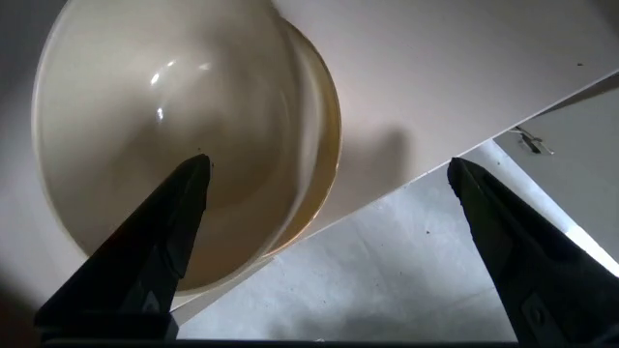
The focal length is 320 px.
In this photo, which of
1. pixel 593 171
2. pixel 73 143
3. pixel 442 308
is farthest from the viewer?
pixel 442 308

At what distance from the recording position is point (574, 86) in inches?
6.06

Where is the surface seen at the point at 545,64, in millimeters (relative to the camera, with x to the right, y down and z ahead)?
(119, -55, 157)

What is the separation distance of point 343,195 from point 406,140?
0.049 metres

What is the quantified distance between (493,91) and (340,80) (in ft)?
0.274

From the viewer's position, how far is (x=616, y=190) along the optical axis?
0.237 metres

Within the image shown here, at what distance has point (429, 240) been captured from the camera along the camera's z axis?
54.4 centimetres

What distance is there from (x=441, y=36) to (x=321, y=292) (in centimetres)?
53.5

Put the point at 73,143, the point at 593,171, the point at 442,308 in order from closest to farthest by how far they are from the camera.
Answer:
the point at 73,143, the point at 593,171, the point at 442,308

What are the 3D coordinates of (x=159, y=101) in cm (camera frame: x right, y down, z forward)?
(-8.1, -3.9, 17.2)

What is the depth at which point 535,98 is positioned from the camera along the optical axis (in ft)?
0.524

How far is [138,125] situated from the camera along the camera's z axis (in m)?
0.170

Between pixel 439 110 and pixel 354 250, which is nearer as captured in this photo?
pixel 439 110

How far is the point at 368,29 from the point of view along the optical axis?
0.609 ft

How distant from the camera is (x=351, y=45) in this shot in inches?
7.45

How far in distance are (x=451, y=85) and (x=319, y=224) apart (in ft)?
0.362

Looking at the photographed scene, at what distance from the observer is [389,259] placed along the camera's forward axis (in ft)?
1.862

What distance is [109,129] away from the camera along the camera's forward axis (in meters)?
0.163

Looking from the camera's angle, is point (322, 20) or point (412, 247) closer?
point (322, 20)

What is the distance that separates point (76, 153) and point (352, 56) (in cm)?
15.6

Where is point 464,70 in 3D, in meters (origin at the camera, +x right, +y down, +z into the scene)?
(0.085, -0.056, 0.170)

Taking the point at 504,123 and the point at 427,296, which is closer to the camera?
the point at 504,123

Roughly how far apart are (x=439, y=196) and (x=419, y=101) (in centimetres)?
39.6
